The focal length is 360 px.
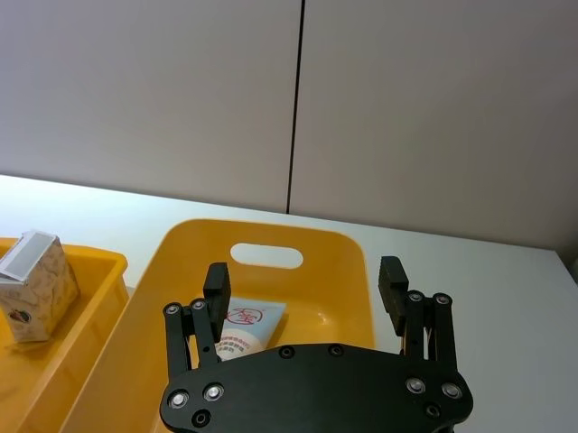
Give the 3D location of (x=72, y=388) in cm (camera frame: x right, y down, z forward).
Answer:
(-19.8, 15.7, 31.9)

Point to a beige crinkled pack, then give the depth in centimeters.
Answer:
(35, 289), 32.8 centimeters

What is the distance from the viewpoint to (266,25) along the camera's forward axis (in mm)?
395

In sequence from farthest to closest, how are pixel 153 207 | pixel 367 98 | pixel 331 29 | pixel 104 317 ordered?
pixel 153 207, pixel 367 98, pixel 331 29, pixel 104 317

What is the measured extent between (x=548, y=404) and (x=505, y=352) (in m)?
0.060

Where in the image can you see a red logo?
[246, 316]

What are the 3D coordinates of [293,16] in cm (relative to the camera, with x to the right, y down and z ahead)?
(0.3, -21.9, 38.6)

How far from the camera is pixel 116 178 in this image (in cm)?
57.4

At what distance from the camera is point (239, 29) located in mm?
402

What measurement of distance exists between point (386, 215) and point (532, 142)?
212 millimetres

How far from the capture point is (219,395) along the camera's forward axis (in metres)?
0.109

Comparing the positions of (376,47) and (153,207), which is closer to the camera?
(376,47)

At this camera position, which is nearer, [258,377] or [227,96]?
[258,377]

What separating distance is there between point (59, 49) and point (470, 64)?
19.44 inches

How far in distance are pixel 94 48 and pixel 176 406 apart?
471mm

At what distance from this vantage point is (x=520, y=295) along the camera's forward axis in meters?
0.479

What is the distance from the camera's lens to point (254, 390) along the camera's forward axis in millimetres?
109

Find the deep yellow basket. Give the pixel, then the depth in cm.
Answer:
(181, 271), 38.0 cm

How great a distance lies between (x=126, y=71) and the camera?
17.78 inches

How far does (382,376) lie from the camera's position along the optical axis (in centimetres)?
11.2
